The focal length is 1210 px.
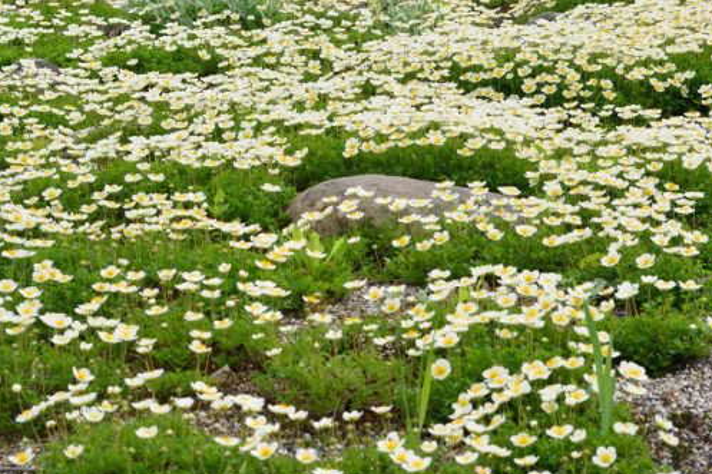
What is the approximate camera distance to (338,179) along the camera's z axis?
30.1ft

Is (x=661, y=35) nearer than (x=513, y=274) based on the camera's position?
No

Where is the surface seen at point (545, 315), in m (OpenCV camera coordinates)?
(1.10, 0.46, 7.08)

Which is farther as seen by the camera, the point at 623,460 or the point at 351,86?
the point at 351,86

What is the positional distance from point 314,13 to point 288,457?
960 centimetres

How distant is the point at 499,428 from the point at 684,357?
155cm

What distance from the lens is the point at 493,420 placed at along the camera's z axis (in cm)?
602

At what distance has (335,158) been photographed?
9833 millimetres

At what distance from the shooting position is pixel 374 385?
261 inches

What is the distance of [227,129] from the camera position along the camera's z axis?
1045 cm

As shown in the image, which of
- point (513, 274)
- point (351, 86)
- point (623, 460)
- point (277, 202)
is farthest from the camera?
point (351, 86)

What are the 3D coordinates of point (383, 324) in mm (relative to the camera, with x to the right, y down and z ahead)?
(165, 521, 7315)

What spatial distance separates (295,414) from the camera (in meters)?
6.12

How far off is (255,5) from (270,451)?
366 inches

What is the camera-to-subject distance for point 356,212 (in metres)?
8.57

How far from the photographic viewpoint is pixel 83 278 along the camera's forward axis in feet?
25.8

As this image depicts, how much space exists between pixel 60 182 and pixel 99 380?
317cm

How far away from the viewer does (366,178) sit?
29.8 feet

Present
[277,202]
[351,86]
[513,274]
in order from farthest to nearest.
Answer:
[351,86]
[277,202]
[513,274]

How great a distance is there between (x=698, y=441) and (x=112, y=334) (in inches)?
128

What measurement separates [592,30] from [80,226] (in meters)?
5.92

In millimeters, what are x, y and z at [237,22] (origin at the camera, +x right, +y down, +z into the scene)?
(-1358, -2455, 13753)
